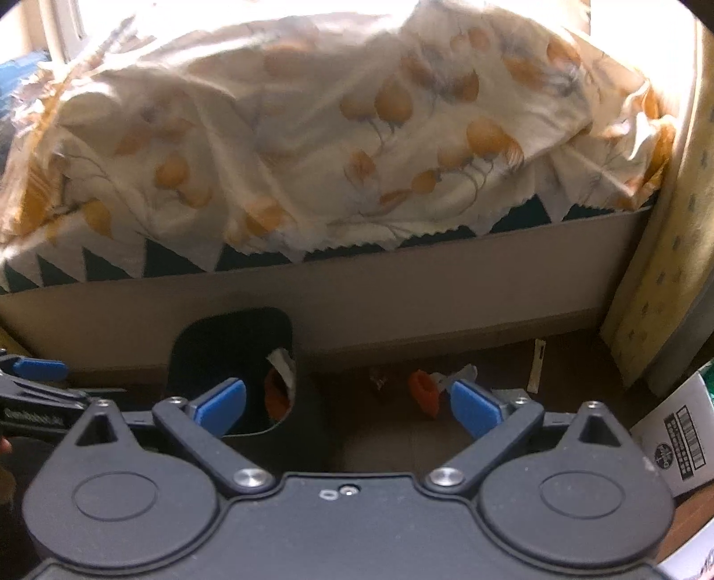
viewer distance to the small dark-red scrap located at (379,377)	27.7 in
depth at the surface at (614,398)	22.2 in
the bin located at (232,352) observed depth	22.0 in
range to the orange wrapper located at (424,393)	24.1 in
